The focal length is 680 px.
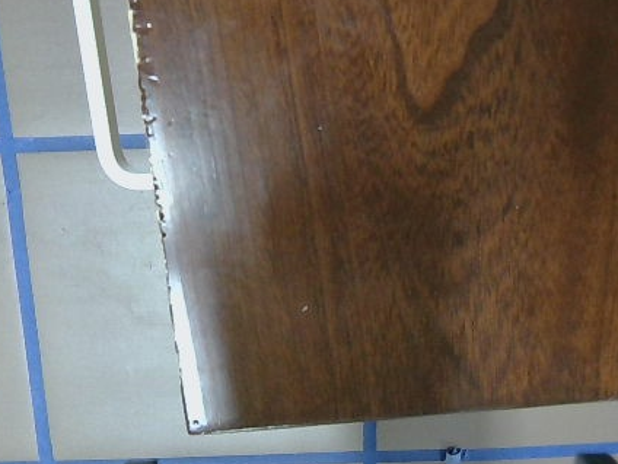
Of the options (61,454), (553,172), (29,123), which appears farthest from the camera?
(61,454)

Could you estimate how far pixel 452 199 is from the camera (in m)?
0.249

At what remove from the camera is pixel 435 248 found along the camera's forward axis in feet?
0.830

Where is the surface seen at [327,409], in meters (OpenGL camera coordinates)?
(0.007, -0.069, -0.266)

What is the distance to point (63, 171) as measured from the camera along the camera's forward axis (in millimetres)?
466

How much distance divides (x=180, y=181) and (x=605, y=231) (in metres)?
0.158

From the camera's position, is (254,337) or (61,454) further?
(61,454)

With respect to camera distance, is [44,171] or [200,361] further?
[44,171]

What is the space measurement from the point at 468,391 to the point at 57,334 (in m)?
0.336

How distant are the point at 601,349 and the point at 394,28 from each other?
0.145 m

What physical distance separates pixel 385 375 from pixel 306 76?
117 mm

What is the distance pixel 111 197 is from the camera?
18.53 inches

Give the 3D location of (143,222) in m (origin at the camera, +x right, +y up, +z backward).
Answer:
(-0.115, 0.007, -0.475)

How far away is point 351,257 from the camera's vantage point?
254mm

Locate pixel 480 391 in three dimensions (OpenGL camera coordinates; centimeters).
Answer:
(6.7, -6.2, -26.5)

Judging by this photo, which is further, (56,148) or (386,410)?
(56,148)

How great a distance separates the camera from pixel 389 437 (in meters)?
0.513

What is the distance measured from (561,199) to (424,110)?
0.061 m

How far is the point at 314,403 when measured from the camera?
0.266 m

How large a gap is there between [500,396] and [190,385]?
0.395 feet

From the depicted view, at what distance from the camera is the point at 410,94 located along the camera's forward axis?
0.786 feet

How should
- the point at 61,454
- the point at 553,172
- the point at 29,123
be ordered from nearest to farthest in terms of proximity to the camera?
the point at 553,172 < the point at 29,123 < the point at 61,454

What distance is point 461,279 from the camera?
256 mm
